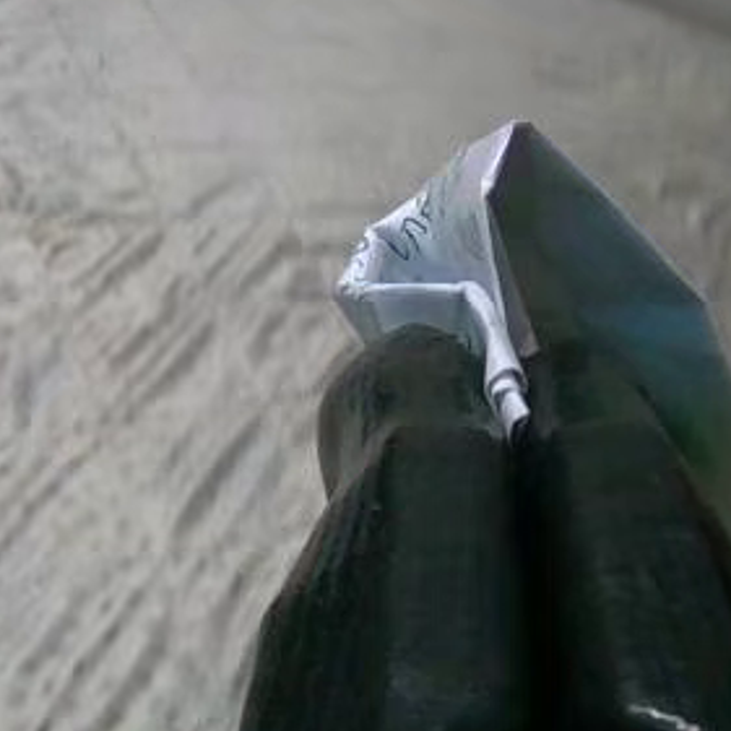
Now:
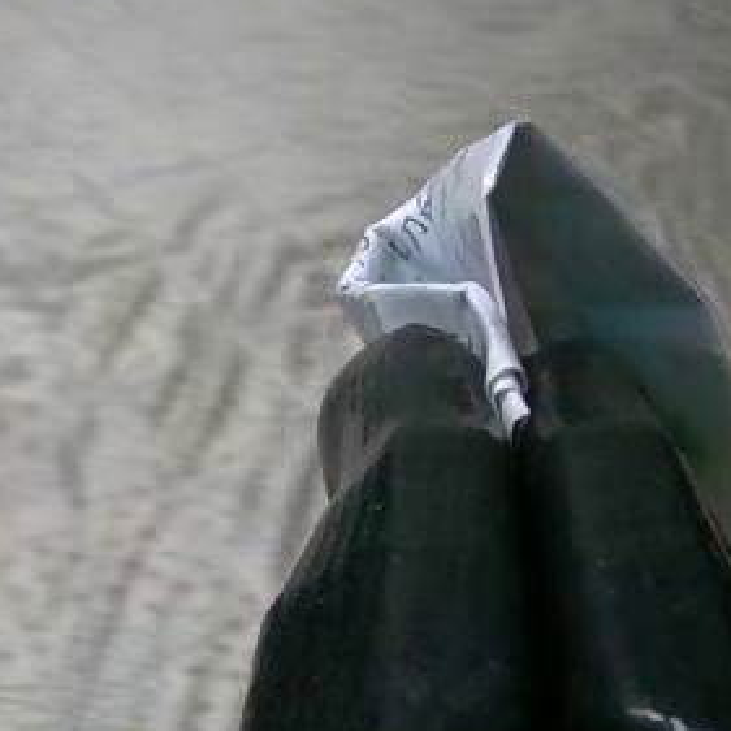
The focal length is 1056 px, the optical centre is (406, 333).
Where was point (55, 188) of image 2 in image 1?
[94, 136]
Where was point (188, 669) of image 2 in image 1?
[72, 590]
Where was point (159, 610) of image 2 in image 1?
[63, 532]
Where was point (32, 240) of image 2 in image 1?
[57, 179]
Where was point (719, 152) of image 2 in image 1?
[726, 246]
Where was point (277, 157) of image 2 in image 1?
[304, 154]
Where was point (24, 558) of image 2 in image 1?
out of view
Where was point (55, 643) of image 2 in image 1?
out of view
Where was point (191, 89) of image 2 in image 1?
[247, 74]
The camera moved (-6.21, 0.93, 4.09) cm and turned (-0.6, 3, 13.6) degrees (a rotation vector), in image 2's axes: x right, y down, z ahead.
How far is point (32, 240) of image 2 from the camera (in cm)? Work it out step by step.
Same point in image 1: (57, 179)
Lens distortion: small
With the camera's turn undone = (57, 179) rotated by (0.6, -3, -13.6) degrees = (-34, 260)
Disparity in x = -34 - 32 = -66 px
Pixels from centre = -34 - 406 = -440 px
Depth = (focal length × move right - pixels from centre × move ahead) / disparity = (1056 × (-6.21) - (-440) × 4.09) / (-66) = (-6557.76 - (-1799.6)) / (-66) = -4758.16 / (-66) = 72.1 cm
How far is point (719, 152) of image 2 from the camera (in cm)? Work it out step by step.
Same point in image 1: (726, 246)
Lens distortion: small
With the camera's turn undone = (726, 246) rotated by (0.6, -3, -13.6) degrees = (637, 171)
Disparity in x = 637 - 719 = -82 px
Pixels from centre = 637 - 406 = 231 px
Depth = (focal length × move right - pixels from centre × move ahead) / disparity = (1056 × (-6.21) - 231 × 4.09) / (-82) = (-6557.76 - 944.79) / (-82) = -7502.55 / (-82) = 91.5 cm
